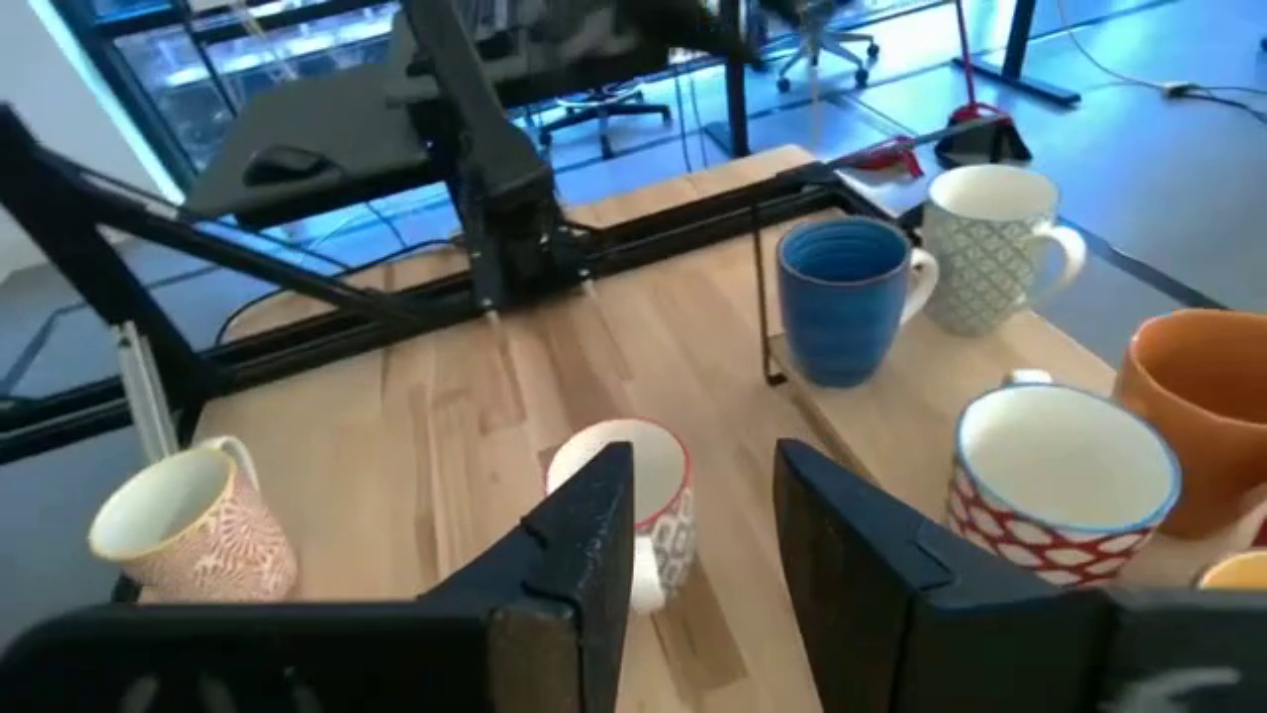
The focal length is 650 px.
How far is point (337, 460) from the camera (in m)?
0.561
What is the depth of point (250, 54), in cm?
289.8
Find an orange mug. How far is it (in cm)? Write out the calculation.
Location: (1194, 365)
Endpoints: (1190, 309), (1190, 537)
Size in the image = 537 − 309 = 228 px
Actual size ≈ 12.2 cm
Depth = focal length × actual size ÷ size in the image = 650 × 12.2 ÷ 228 = 34.8 cm
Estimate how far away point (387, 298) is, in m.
0.665
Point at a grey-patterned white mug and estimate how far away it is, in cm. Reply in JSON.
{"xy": [992, 228], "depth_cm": 42.1}
